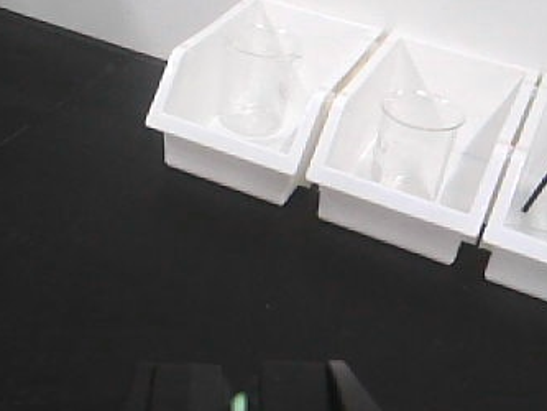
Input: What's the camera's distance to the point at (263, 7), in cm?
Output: 88.9 cm or so.
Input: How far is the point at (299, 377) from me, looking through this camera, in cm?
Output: 11.1 cm.
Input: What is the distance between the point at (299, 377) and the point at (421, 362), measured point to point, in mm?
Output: They're about 535 mm apart.
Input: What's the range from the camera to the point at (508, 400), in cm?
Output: Depth: 60.6 cm.
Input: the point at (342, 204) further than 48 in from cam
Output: no
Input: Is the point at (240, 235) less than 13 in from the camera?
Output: no
